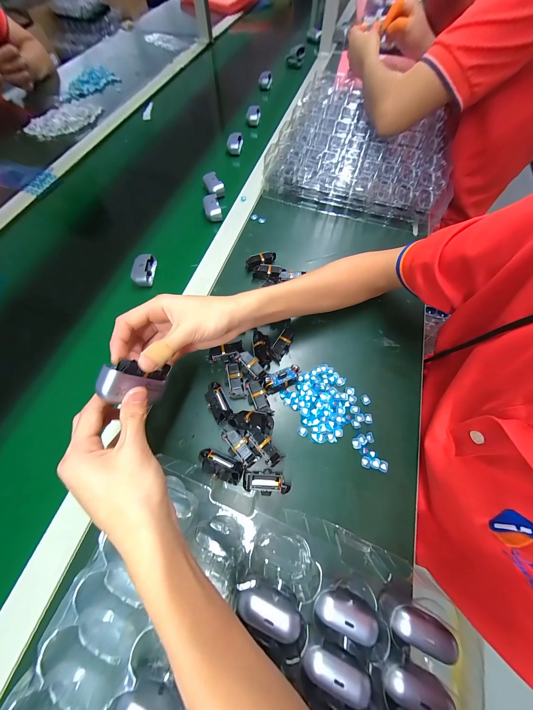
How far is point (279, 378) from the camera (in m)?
0.308
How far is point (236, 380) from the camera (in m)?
0.309
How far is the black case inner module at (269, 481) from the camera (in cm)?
27.0
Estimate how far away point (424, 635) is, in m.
0.201
